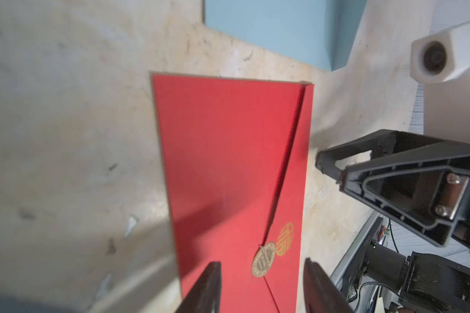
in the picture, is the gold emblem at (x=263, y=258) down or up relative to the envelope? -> down
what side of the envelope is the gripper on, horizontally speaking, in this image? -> right
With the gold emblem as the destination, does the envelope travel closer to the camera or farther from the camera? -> farther
